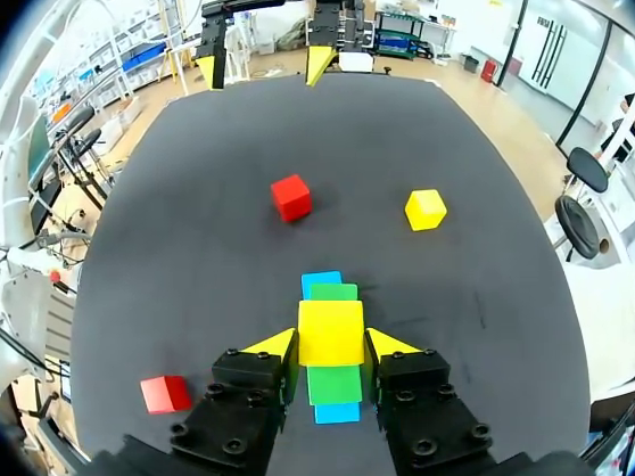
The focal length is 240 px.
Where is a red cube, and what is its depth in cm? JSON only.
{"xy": [293, 200], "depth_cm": 22.2}
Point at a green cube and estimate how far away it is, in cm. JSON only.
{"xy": [330, 384], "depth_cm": 11.8}
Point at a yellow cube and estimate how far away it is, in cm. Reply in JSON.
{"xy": [425, 207], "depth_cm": 22.4}
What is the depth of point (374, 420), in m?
0.153
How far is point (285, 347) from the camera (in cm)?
8.9
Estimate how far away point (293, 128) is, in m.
0.327
